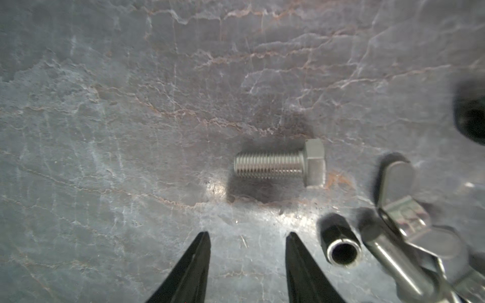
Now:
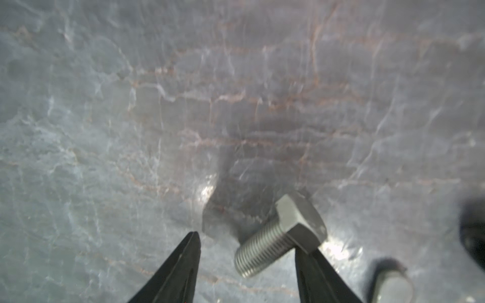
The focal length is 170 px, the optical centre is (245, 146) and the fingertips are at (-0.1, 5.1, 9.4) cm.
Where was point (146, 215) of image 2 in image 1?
[166, 142]
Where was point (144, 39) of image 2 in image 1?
out of view
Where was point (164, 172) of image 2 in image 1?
[181, 96]
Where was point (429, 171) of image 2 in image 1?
[422, 60]
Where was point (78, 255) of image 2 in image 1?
[102, 194]
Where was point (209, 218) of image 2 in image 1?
[224, 136]
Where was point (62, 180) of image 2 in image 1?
[86, 119]
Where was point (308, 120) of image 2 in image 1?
[309, 24]
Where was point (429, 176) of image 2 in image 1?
[422, 65]
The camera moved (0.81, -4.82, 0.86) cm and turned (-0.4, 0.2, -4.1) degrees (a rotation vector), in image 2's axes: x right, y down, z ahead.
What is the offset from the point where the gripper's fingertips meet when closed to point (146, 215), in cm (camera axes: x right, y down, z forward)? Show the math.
Match in image 1: (166, 142)
Lens distortion: small
With the camera's turn undone = (166, 142) rotated by (0.4, -0.2, 4.1) degrees = (166, 135)
Parallax in y = 135 − 215 = -80 px
Pixels from centre = 135 − 146 = -11 px
Depth = (focal length × move down − pixels from centre × move ahead) ÷ parallax = (170 × (-4.82) − (-11) × 0.86) ÷ (-80) = (-819.4 − (-9.46)) ÷ (-80) = -809.94 ÷ (-80) = 10.1 cm
Right of the camera ≈ -5.9 cm
Down from the camera ≈ 3.8 cm
Offset = (right, down, depth) − fingertips = (-5.9, 3.8, 10.1) − (-0.1, 5.1, 9.4) = (-5.8, -1.3, 0.7) cm
Is that point where the fingertips would close? no
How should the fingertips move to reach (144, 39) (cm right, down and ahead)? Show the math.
Match in image 1: out of view, so can't triangulate
Depth ≈ 8.7 cm
Right of the camera ≈ -5.2 cm
Down from the camera ≈ -5.1 cm
Offset = (right, down, depth) − fingertips = (-5.2, -5.1, 8.7) − (-0.1, 5.1, 9.4) = (-5.1, -10.2, -0.7) cm
Is that point where the fingertips would close? no
